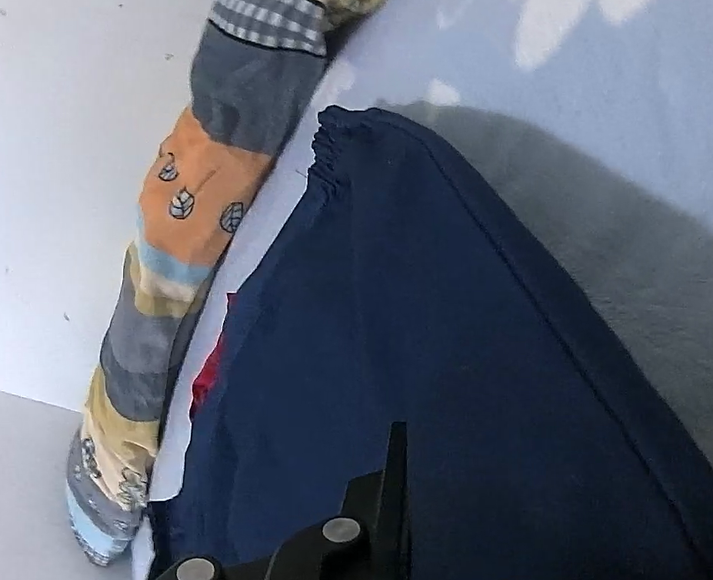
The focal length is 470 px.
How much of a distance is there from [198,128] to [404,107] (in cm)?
31.4

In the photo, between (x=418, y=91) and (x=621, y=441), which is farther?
(x=418, y=91)

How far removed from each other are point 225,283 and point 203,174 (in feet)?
0.426

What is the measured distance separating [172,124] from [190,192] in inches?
21.26

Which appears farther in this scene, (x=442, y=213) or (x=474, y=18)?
(x=474, y=18)

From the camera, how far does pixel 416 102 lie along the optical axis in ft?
0.843

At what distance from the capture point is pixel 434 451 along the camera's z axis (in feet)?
0.444

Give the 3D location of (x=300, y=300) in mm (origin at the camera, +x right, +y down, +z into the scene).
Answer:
(-32, 6, 270)

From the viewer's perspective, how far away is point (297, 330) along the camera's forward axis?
25.9 cm

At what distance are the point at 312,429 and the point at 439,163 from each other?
12.8 cm

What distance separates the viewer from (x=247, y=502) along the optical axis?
25.4 cm

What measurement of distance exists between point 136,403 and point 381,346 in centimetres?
62.9

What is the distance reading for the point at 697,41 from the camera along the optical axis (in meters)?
0.106

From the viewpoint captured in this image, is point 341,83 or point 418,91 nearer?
point 418,91

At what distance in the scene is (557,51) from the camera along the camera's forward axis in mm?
163

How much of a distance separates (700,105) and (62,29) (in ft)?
3.522

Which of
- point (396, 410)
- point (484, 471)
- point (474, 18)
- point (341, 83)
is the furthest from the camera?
point (341, 83)

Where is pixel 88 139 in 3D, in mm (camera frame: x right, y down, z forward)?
(-596, -328, 893)

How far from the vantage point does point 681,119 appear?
0.357 ft

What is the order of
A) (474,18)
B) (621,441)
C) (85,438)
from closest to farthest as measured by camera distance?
(621,441) → (474,18) → (85,438)

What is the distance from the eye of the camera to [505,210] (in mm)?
151

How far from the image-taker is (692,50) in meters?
0.108

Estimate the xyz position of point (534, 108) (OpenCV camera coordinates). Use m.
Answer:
(0.067, -0.071, 0.166)
